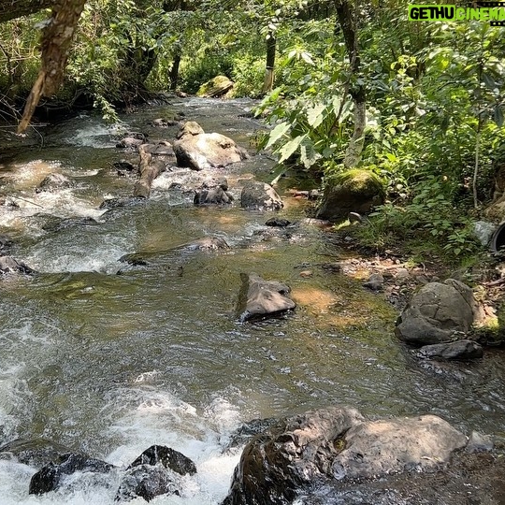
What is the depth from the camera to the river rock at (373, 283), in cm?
669.9
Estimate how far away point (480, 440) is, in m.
3.677
